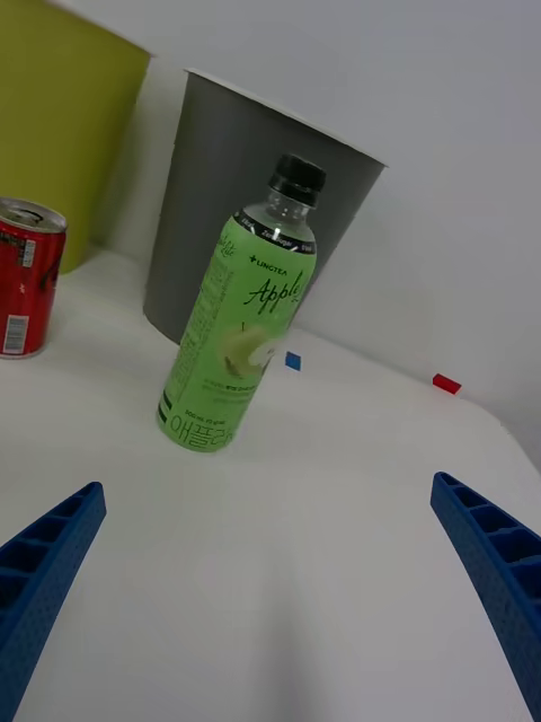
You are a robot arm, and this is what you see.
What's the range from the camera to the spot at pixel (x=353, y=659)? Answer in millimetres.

Approximately 237 mm.

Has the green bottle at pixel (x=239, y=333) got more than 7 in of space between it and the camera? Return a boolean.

True

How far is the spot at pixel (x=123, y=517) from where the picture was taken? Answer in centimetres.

Roughly 25.3 cm.

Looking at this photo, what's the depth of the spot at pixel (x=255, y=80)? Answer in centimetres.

46.8 cm.

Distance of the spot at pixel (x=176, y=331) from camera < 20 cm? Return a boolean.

False

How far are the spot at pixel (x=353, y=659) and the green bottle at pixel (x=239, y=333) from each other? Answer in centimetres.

I'd say 19.3 cm.

